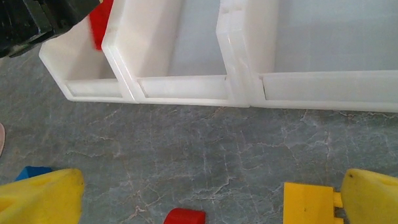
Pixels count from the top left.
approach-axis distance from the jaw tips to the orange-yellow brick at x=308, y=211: 4.1 cm
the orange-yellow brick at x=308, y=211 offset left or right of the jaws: Right 6.0 cm
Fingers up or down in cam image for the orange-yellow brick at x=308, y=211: Down
